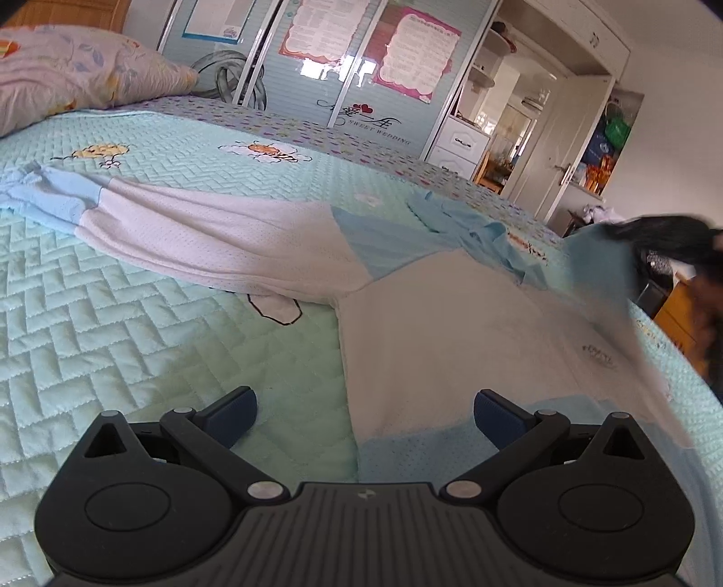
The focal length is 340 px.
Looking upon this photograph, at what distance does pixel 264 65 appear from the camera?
170.5 cm

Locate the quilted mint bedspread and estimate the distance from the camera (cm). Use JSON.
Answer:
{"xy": [136, 325], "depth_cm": 15.0}

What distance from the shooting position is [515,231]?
835mm

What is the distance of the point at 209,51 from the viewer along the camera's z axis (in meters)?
1.548

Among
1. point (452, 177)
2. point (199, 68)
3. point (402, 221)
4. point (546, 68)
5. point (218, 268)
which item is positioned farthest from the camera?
point (546, 68)

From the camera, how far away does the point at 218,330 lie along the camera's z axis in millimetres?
174

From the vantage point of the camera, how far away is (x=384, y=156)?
107.6 centimetres

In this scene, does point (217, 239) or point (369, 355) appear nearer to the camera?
point (369, 355)

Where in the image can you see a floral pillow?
[68, 68]

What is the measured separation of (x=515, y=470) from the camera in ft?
0.215

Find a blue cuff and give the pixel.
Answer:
[60, 197]

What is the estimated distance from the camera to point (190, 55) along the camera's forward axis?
60.17 inches

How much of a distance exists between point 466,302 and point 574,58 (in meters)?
3.278

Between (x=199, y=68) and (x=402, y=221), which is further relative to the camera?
(x=199, y=68)

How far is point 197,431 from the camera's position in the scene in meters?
0.080

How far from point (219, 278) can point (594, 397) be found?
329mm

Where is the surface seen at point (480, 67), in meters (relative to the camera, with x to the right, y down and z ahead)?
(0.944, -2.034, 2.124)

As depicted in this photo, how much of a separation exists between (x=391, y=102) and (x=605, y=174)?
1.811 m

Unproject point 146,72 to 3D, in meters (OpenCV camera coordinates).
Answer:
(-0.697, -0.761, 0.682)

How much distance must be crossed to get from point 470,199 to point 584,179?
2.130m
